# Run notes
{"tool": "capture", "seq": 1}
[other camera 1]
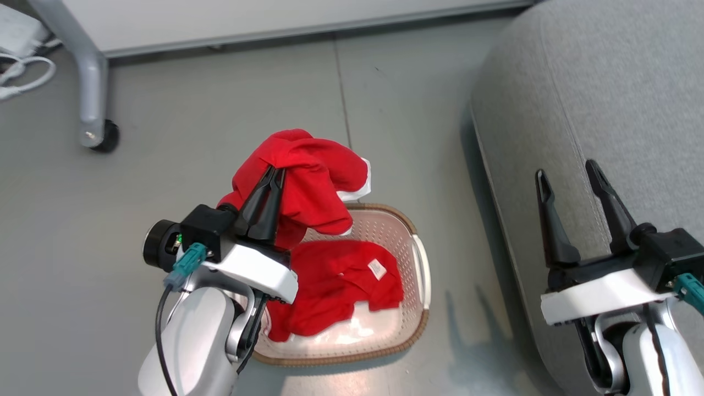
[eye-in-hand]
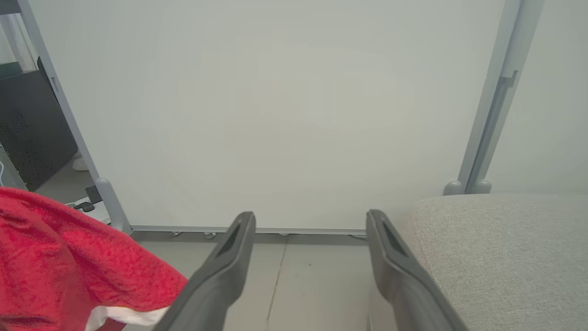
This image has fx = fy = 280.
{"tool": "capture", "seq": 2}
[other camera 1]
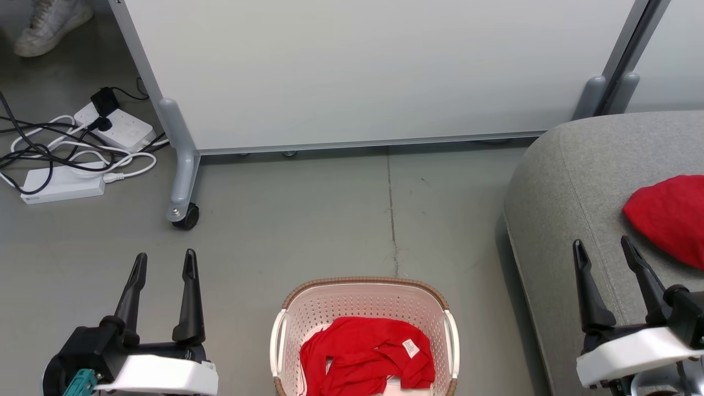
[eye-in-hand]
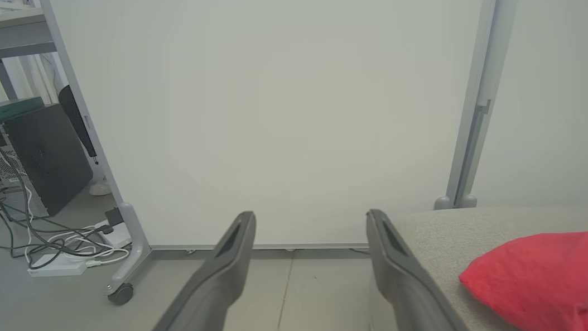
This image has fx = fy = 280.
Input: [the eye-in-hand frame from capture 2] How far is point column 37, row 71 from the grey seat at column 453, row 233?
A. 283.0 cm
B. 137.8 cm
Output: A.
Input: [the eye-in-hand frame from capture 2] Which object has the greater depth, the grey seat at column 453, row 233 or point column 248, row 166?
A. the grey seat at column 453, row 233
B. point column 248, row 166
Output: B.
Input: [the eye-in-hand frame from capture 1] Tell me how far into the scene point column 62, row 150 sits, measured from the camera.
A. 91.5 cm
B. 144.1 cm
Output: B.
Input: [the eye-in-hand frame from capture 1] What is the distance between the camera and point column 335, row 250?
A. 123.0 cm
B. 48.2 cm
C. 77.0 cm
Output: C.
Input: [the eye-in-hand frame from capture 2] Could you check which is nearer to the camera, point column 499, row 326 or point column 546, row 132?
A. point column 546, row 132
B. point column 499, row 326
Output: B.
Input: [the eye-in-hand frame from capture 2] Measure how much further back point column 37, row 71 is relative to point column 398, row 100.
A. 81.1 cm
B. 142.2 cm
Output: B.
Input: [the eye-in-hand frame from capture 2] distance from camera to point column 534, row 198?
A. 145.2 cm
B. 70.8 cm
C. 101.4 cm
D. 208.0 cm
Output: B.
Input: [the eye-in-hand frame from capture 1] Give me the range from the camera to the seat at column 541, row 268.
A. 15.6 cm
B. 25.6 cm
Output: B.
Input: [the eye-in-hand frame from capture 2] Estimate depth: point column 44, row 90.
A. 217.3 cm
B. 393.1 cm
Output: A.
